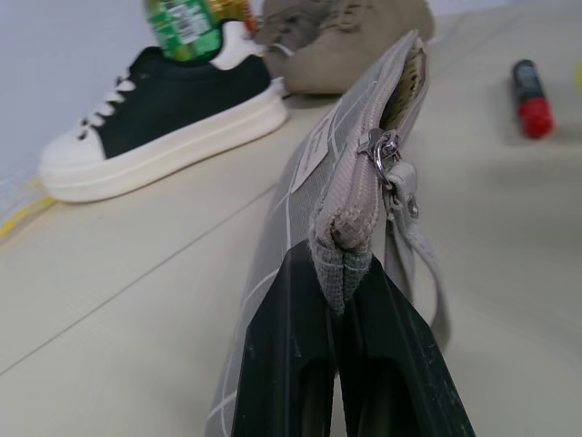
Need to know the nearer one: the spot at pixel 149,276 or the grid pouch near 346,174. The grid pouch near 346,174
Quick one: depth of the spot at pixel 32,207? 36.8 cm
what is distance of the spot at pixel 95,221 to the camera 31.9 cm
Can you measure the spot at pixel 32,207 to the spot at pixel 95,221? 10.6 cm
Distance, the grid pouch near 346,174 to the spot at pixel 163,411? 12.6 cm
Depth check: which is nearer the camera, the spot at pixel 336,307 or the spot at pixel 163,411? The spot at pixel 336,307
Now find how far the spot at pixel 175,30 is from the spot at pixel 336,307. 33.3 cm
